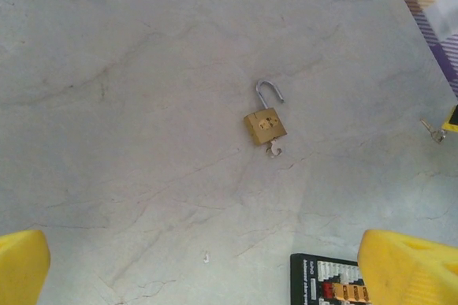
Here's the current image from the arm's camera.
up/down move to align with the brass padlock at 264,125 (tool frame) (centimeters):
down by 8.8
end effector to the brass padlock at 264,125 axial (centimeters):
27.3
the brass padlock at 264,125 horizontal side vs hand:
right
